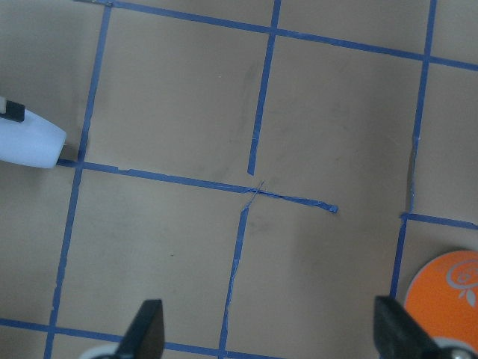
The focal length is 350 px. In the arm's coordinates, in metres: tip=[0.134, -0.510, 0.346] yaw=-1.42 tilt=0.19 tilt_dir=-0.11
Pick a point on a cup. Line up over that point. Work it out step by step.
Cup: at (30, 142)
Going straight down, the gripper lands at: (238, 237)
Gap right in the image ≈ -0.263 m
Gap up in the image ≈ 0.132 m
Image right, in the arm's axes = (cos(yaw), sin(yaw)) = (cos(-1.42), sin(-1.42)) = (0.150, -0.989)
Image up, in the arm's axes = (-sin(yaw), cos(yaw)) = (0.989, 0.150)
Move = gap right × image right + gap up × image up = -0.263 × (0.150, -0.989) + 0.132 × (0.989, 0.150) = (0.091, 0.280) m
New position = tip + move = (0.134, -0.510) + (0.091, 0.280) = (0.225, -0.230) m
Length of the move = √(0.091² + 0.280²) = 0.294 m
Lined up to begin with (within 0.02 m)? 0.294 ≥ 0.02, so no
